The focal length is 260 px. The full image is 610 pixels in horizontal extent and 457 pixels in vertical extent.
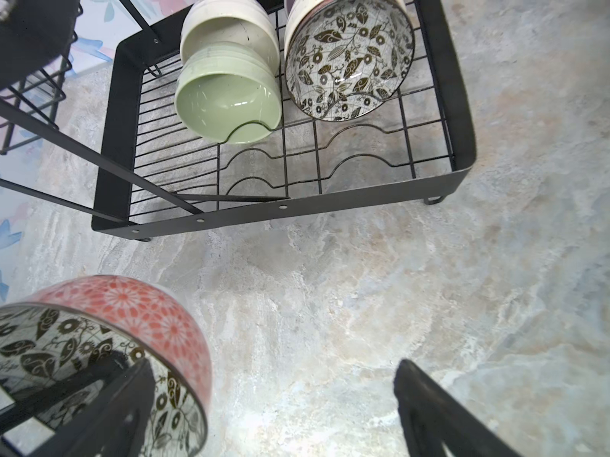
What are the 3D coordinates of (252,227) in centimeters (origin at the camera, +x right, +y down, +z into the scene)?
(-6.8, 0.0, 31.8)

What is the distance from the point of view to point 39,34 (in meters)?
0.088

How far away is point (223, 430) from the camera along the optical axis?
271mm

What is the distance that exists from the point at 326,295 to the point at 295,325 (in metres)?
0.045

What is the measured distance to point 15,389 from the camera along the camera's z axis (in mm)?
131

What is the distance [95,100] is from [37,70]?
1.651 ft

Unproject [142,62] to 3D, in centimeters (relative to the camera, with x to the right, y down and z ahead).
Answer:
(-25.1, -23.8, 36.9)

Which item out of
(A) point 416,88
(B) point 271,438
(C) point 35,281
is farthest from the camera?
(C) point 35,281

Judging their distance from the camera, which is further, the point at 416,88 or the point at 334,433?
the point at 416,88

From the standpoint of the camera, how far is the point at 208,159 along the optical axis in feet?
1.172

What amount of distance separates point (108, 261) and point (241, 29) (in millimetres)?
351

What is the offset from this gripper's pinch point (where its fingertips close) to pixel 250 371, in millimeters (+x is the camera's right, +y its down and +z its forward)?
(-52, 97, 185)

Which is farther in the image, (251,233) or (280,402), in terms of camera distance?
(251,233)

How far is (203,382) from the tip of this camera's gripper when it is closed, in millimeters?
51

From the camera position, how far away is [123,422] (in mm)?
63

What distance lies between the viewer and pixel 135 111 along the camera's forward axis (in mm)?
367

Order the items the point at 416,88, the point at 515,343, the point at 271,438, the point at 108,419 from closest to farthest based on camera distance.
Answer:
the point at 108,419
the point at 515,343
the point at 271,438
the point at 416,88

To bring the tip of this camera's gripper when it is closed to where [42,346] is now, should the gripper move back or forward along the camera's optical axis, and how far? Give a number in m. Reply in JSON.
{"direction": "forward", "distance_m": 0.036}

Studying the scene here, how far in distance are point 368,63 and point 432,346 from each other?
27.7 centimetres

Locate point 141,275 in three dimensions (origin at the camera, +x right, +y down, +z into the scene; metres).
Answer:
(-0.234, 0.063, 0.342)

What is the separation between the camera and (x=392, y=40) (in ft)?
0.837

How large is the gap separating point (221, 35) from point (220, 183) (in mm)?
159

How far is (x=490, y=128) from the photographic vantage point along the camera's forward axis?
283 millimetres

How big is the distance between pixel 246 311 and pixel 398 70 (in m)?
0.289

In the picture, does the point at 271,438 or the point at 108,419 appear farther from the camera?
the point at 271,438

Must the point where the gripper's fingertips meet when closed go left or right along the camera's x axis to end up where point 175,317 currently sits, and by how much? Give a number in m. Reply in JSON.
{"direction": "left", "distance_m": 0.054}

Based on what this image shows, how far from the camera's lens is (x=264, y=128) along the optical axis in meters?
0.320
